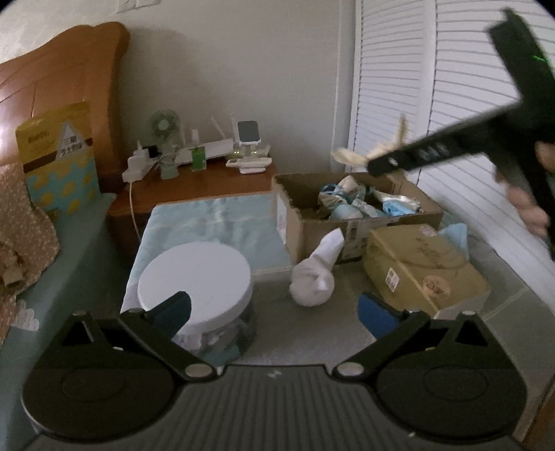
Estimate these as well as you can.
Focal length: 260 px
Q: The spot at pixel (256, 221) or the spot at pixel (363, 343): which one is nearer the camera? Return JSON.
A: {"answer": "spot at pixel (363, 343)"}
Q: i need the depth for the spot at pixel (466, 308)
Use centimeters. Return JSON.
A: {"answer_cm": 19.0}
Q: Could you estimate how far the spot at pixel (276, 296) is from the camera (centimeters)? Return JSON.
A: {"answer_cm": 27.9}
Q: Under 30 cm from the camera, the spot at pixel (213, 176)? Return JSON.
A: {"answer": false}
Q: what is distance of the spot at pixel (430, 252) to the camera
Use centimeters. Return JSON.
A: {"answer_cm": 24.2}
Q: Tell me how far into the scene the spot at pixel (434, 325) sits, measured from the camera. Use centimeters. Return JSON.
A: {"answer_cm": 8.0}
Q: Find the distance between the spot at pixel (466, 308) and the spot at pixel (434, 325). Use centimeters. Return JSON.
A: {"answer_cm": 17.0}
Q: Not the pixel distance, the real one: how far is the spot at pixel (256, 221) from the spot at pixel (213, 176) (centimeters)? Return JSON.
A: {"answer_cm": 37.6}
